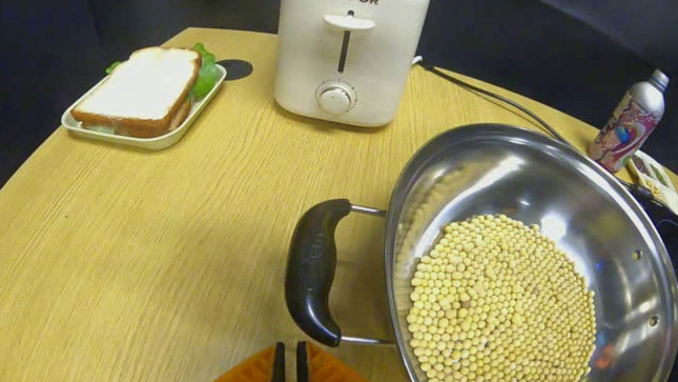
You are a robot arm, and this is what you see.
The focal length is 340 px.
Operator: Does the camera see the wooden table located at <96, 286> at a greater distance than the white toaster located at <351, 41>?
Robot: no
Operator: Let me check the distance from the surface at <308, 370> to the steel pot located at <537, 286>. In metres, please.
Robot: 0.203
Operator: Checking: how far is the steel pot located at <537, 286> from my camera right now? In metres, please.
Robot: 0.224
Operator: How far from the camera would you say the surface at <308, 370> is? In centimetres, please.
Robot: 11.3
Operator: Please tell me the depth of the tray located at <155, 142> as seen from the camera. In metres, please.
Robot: 0.245
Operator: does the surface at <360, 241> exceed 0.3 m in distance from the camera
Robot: no
